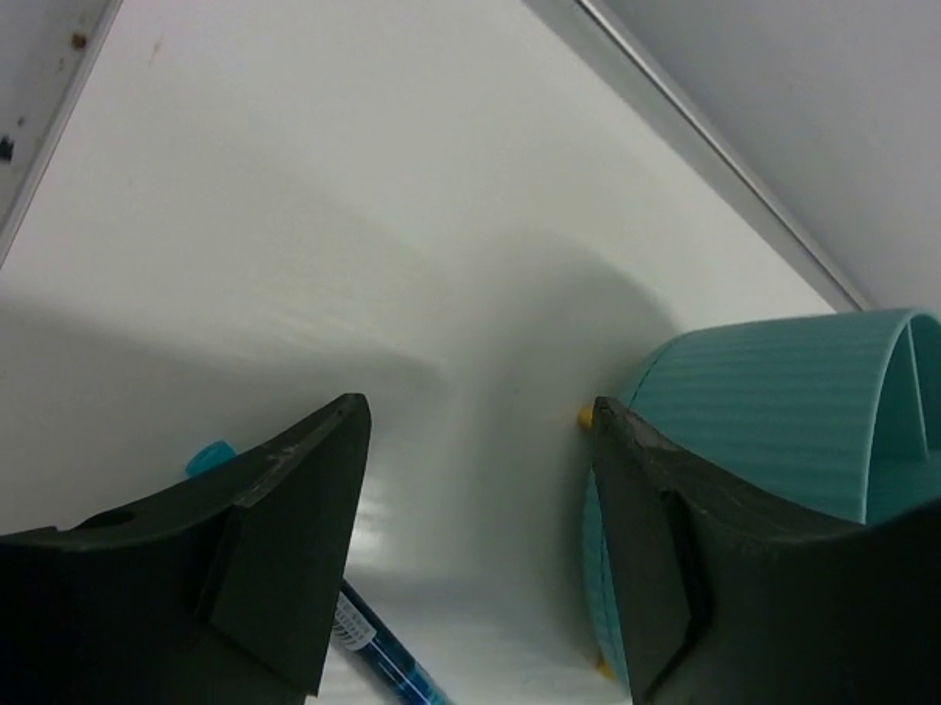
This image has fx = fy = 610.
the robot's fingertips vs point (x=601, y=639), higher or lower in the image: higher
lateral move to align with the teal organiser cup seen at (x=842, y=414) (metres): 0.089 right
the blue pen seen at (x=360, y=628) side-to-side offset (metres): 0.029 left
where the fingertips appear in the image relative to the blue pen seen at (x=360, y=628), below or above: above
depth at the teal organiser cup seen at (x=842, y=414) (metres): 0.146
